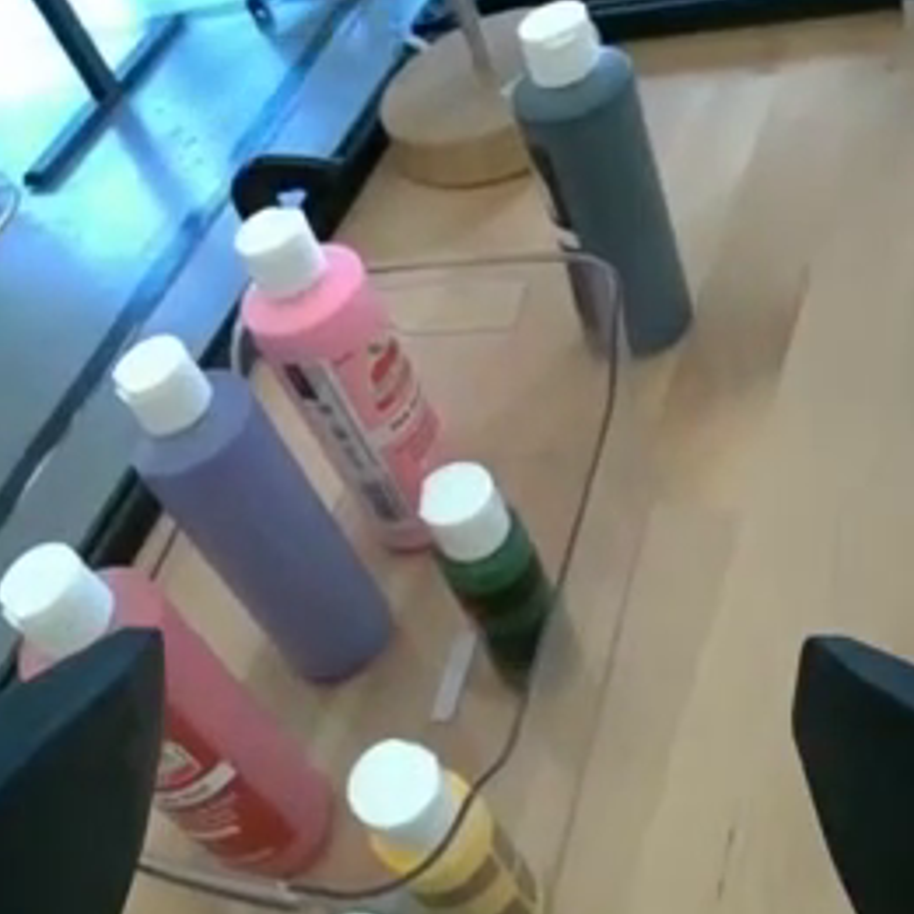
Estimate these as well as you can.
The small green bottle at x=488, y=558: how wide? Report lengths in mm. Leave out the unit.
31

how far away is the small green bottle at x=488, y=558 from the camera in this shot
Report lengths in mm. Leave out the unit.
382

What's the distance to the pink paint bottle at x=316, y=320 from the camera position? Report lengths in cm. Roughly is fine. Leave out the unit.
41

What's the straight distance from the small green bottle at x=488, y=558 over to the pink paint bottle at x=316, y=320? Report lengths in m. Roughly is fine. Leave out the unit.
0.11

